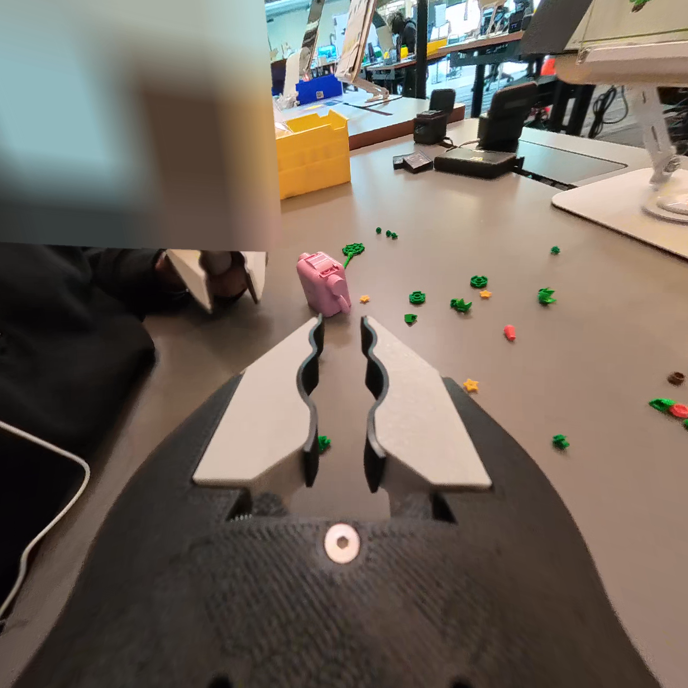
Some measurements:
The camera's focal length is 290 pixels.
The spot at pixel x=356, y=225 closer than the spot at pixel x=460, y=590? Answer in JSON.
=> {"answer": false}
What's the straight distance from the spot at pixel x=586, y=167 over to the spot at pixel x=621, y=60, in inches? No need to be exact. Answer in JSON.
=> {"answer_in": 9}
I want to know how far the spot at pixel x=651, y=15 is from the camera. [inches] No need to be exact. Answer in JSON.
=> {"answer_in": 9}
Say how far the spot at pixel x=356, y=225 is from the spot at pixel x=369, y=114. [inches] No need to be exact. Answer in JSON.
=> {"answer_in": 31}
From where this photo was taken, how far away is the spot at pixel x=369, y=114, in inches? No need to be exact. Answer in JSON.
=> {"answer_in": 38}
